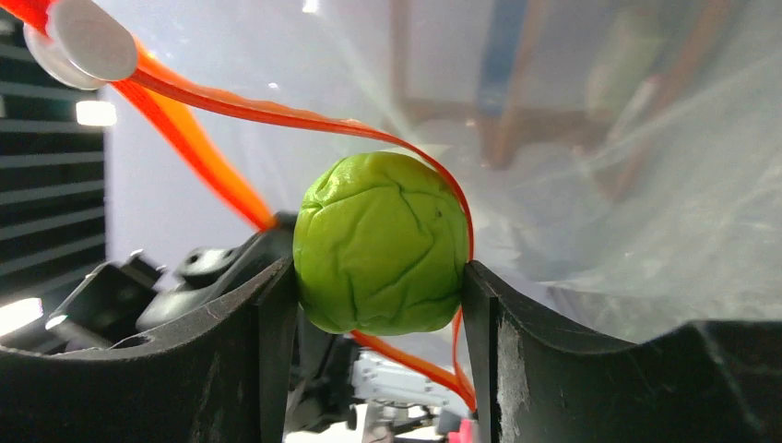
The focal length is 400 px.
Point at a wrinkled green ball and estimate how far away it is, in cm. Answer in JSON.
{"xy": [378, 221], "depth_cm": 12.4}
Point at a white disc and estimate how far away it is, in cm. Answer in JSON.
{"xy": [88, 41], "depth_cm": 11.0}
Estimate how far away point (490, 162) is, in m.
0.589
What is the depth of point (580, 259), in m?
0.610
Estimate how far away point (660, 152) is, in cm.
40.8
